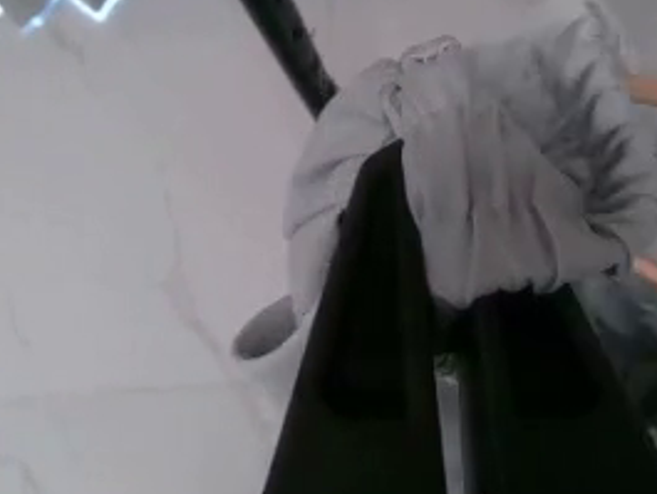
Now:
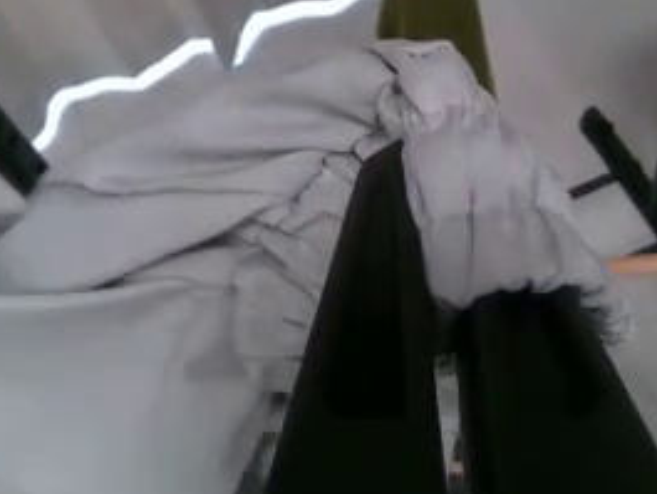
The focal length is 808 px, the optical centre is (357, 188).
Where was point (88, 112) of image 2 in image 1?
out of view
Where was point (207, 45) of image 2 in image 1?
out of view
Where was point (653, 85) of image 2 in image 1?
out of view
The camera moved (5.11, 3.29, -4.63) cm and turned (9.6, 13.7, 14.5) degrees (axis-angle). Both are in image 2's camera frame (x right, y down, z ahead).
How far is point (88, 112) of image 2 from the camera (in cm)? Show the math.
Same point in image 1: out of view, so can't triangulate
Depth ≈ 159.7 cm
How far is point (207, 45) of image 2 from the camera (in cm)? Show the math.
Same point in image 1: out of view, so can't triangulate
Depth ≈ 161.8 cm
